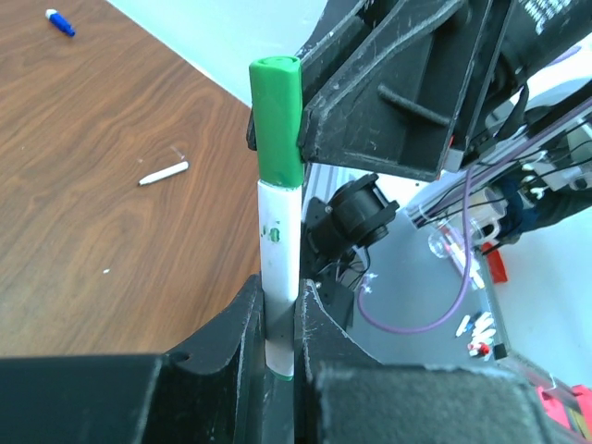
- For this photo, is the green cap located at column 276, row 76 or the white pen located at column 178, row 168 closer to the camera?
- The green cap.
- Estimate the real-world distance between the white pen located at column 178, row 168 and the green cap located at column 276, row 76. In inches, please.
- 17.4 inches.
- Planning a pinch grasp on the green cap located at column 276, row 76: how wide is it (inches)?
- 0.4 inches.
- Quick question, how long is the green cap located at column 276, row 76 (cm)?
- 3.1 centimetres.
